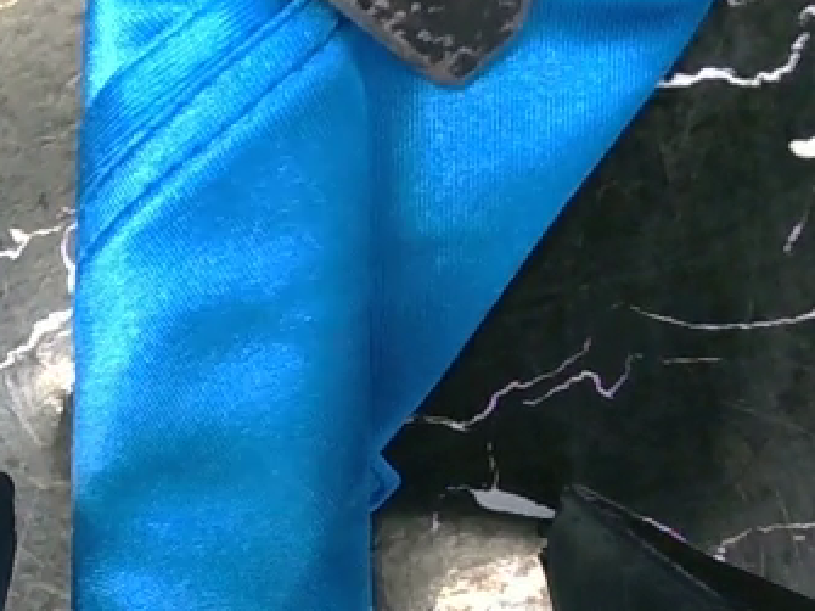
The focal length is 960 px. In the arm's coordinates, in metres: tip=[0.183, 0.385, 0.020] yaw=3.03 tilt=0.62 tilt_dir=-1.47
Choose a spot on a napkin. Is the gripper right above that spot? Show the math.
Napkin: pixel (225, 568)
Going straight down, the gripper lands at: (268, 506)
Gap right in the image ≈ -0.002 m
Gap up in the image ≈ 0.000 m
Image right, in the arm's axes = (cos(yaw), sin(yaw)) = (cos(3.03), sin(3.03)) = (-0.994, 0.111)
Image up, in the arm's axes = (-sin(yaw), cos(yaw)) = (-0.111, -0.994)
Move = gap right * image right + gap up * image up = -0.002 * (-0.994, 0.111) + 0.000 * (-0.111, -0.994) = (0.002, 0.000) m
New position = tip + move = (0.183, 0.385) + (0.002, 0.000) = (0.185, 0.385) m
Distance to move = sqrt(0.002^2 + 0.000^2) = 0.002 m
Lined up (within 0.02 m)? 0.002 < 0.02, so yes
